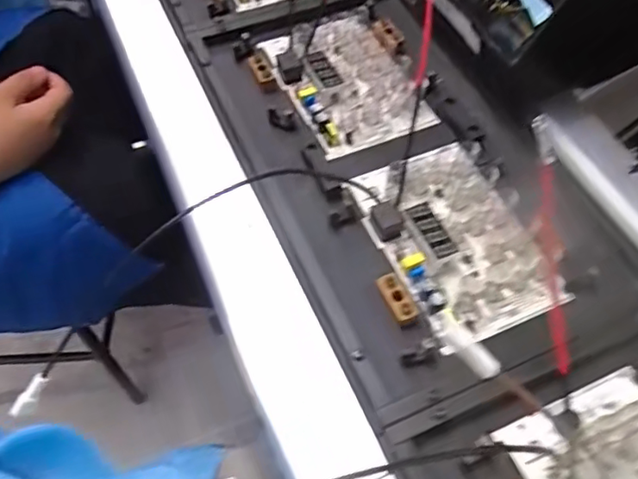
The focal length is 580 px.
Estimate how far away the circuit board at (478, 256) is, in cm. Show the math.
Edge pixels: (397, 163), (514, 326)
Actual span ≈ 12.6 cm
Span in pixels = √((514 - 397)² + (326 - 163)²) = 201 px
Depth = focal length · actual span / span in pixels = 580 · 12.6 / 201 = 36.4 cm
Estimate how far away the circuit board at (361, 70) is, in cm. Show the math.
Edge pixels: (291, 102), (411, 61)
Actual span ≈ 9.6 cm
Span in pixels = √((411 - 291)² + (102 - 61)²) = 127 px
Depth = focal length · actual span / span in pixels = 580 · 9.6 / 127 = 43.8 cm
